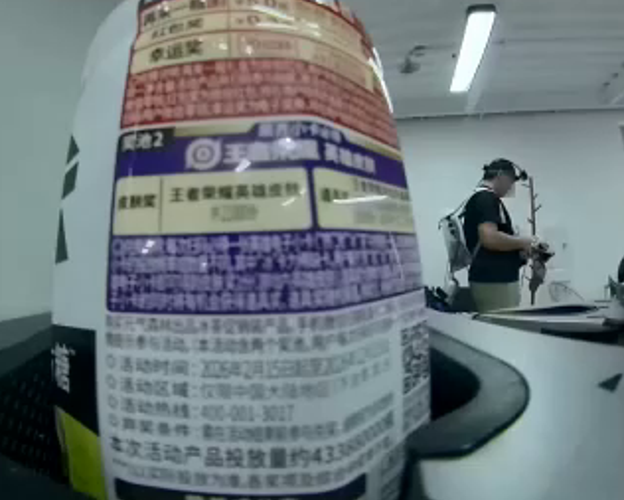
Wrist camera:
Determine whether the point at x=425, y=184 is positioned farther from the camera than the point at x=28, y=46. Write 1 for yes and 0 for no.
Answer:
1
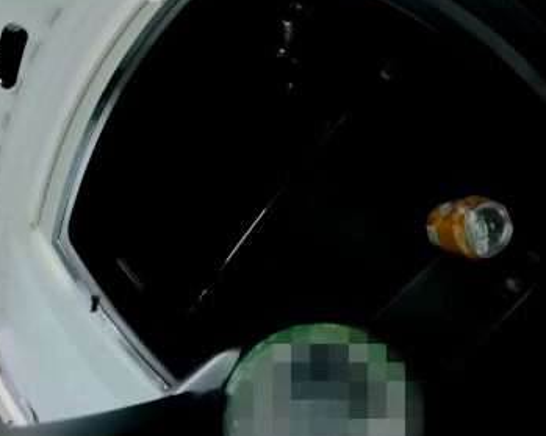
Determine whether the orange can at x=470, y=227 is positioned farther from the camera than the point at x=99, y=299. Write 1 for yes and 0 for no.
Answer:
0
